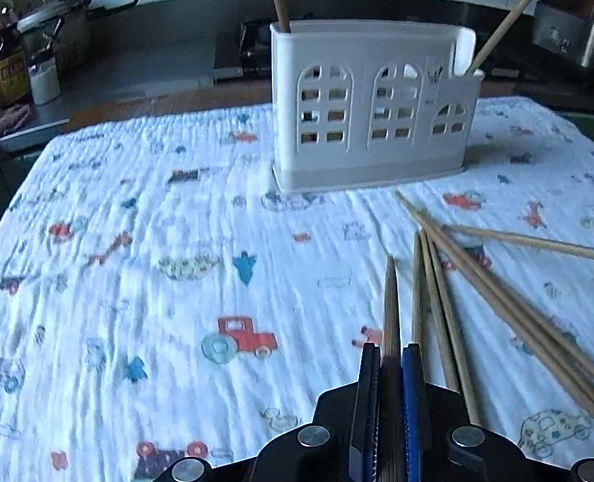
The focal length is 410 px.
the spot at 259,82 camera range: 0.66 m
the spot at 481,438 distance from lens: 0.06 m
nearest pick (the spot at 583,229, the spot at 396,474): the spot at 396,474
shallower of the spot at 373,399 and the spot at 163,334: the spot at 373,399
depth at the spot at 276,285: 0.27 m
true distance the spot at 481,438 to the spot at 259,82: 0.68 m
